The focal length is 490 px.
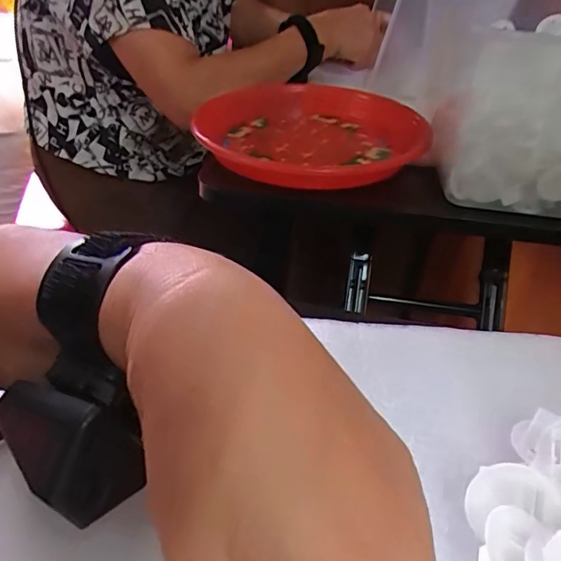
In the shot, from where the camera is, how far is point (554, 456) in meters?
0.182

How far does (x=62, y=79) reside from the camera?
713 mm

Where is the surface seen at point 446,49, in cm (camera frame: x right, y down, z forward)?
(23.8, -33.0, 70.0)

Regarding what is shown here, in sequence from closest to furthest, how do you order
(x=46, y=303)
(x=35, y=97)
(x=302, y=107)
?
(x=46, y=303), (x=302, y=107), (x=35, y=97)

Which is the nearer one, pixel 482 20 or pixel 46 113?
pixel 482 20

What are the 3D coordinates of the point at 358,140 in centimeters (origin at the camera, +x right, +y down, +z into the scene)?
(8.4, -15.1, 52.9)

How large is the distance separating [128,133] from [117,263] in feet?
2.034

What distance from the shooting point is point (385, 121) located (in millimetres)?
545

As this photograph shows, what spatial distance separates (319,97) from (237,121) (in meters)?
0.109

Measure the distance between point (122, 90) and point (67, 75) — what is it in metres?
0.088

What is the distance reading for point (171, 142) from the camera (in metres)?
0.772

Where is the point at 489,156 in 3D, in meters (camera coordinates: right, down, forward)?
(0.173, -0.103, 0.406)

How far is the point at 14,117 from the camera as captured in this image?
4.016ft

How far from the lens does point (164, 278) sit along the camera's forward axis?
14.8cm

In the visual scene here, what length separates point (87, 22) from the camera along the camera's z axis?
60.4cm

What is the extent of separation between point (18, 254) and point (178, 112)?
1.374ft

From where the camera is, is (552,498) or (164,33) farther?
(164,33)

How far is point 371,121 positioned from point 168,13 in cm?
27.5

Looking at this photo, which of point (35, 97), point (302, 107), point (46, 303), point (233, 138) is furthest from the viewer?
point (35, 97)

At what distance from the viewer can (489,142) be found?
39.8 cm

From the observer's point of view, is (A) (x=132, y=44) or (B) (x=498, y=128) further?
(A) (x=132, y=44)

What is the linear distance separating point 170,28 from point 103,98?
182 millimetres

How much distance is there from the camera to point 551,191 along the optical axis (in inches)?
16.19
